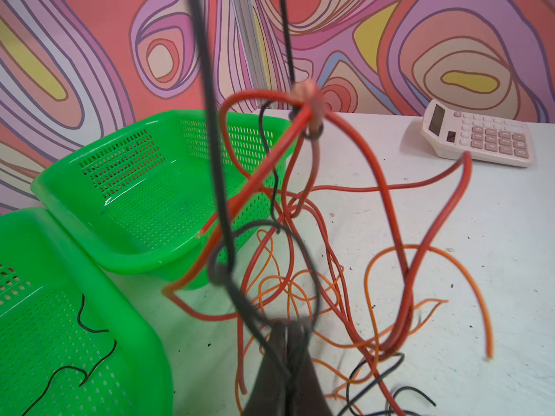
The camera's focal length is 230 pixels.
(1) How far does the point at (326, 348) lie from the point of view of this shot?
Solution: 0.204m
(2) I want to know how far the point at (77, 274) is from the camera.
Solution: 0.194m
(3) Between the point at (77, 274) and the point at (549, 244), how far is it?
Solution: 0.439m
(4) Estimate depth: the point at (545, 104).
Solution: 0.397m
(5) In this picture, how far from the camera is the point at (472, 35)?
Solution: 0.397m
(6) Between the point at (336, 250) and the point at (423, 14), which is further from where the shot was taken?
Solution: the point at (423, 14)
(7) Estimate how far from the lens the point at (549, 244) is.
Solution: 0.227m
(8) Distance between the point at (423, 14) and the point at (326, 348) please
Solution: 0.548m
